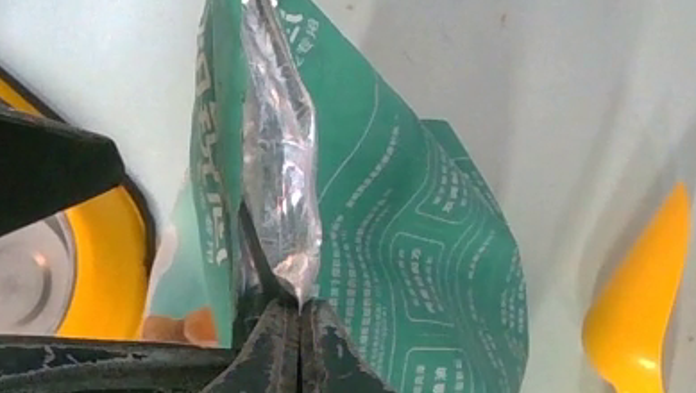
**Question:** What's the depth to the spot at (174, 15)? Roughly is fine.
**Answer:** Roughly 22 in from the viewpoint.

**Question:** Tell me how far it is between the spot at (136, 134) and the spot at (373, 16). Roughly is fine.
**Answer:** About 7 in apart.

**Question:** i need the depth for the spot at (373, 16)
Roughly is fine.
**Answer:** Approximately 21 in.

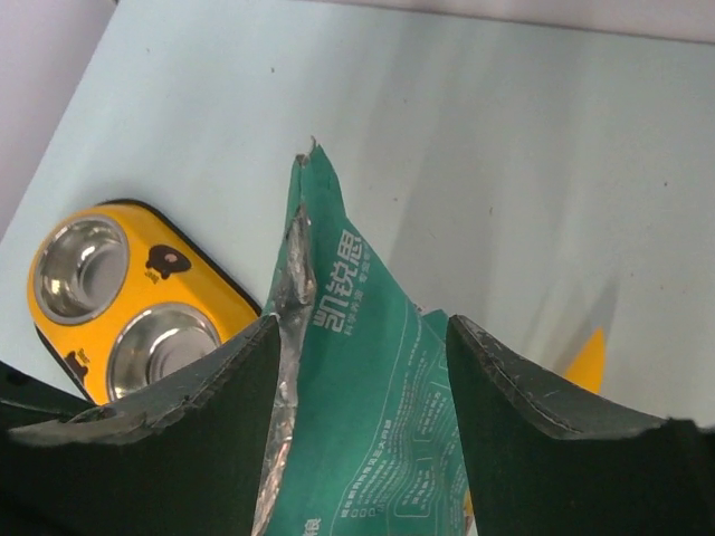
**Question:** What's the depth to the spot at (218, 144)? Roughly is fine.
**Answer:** Roughly 24 in from the viewpoint.

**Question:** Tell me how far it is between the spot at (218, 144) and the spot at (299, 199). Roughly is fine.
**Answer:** About 19 in apart.

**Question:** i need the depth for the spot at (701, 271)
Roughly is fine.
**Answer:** Approximately 18 in.

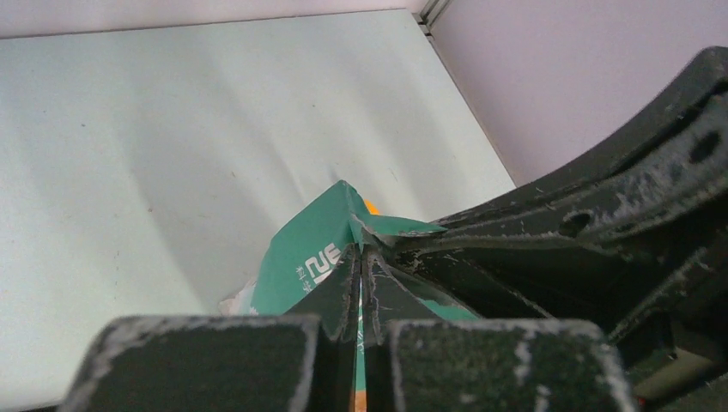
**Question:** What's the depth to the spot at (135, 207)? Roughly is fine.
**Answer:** Roughly 16 in from the viewpoint.

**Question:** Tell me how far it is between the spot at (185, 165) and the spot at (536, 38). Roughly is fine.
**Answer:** About 24 in apart.

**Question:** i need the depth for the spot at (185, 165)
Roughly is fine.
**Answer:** Approximately 18 in.

